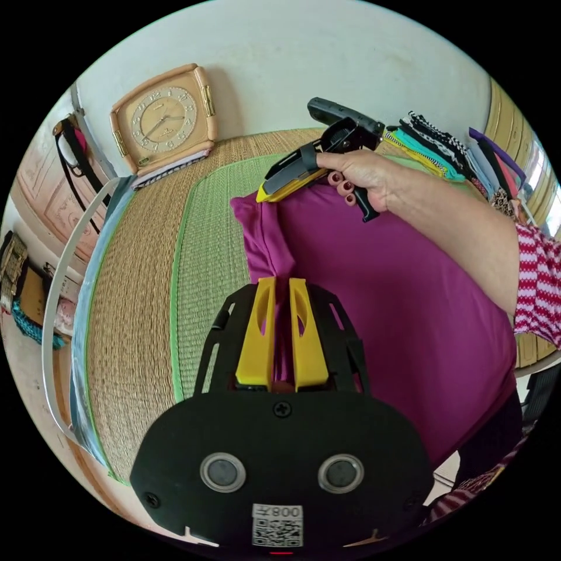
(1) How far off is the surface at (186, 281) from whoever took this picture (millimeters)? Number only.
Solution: 248
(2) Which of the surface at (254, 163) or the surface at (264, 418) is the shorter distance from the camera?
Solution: surface at (264, 418)
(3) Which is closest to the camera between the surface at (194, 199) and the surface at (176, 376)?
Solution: surface at (176, 376)
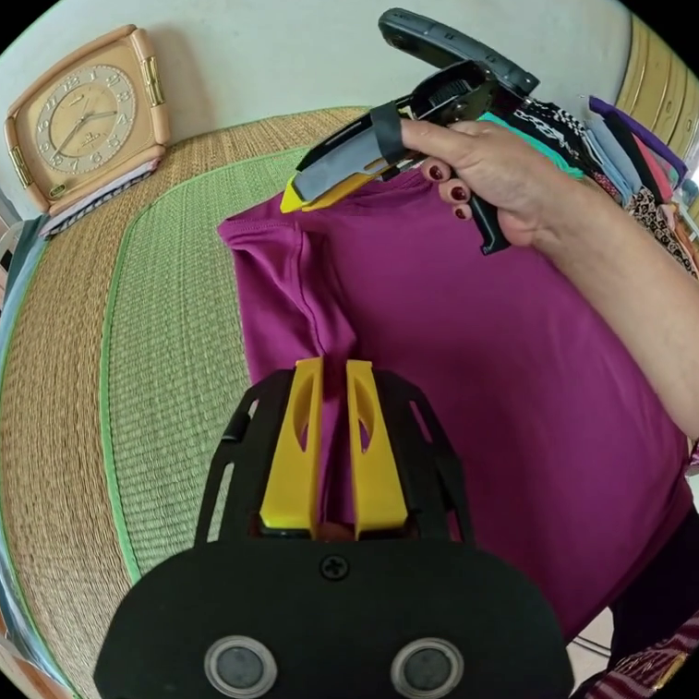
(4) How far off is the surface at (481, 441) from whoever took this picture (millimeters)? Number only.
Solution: 200
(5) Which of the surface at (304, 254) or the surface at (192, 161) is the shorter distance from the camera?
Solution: surface at (304, 254)
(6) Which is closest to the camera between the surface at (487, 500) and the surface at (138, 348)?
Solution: surface at (487, 500)
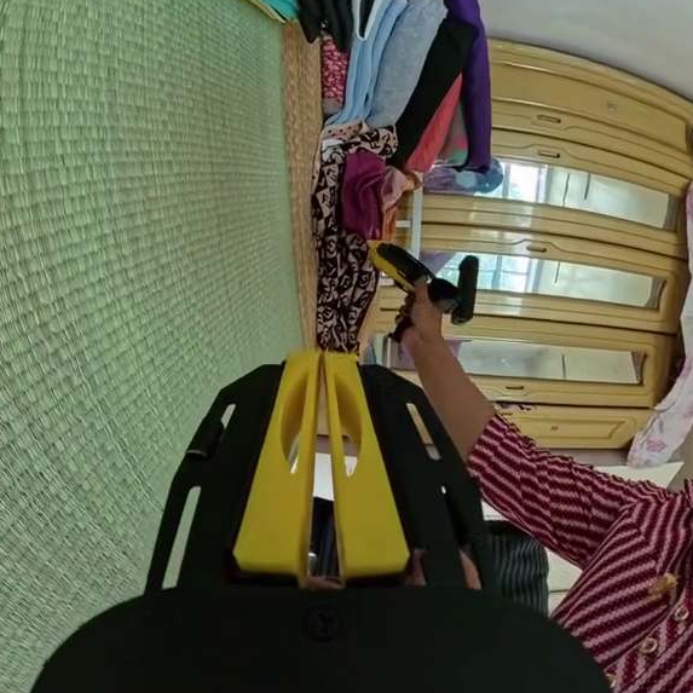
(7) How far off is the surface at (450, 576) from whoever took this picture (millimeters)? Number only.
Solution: 57
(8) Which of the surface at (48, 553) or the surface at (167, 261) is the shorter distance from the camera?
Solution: surface at (48, 553)
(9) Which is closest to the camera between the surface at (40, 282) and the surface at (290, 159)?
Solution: surface at (40, 282)
